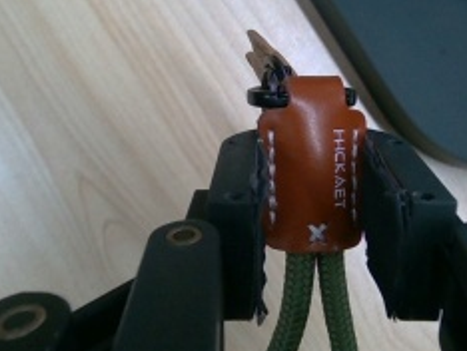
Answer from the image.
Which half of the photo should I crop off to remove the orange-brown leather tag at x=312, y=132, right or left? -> right
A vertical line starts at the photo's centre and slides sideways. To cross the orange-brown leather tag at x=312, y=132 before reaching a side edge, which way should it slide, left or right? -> right
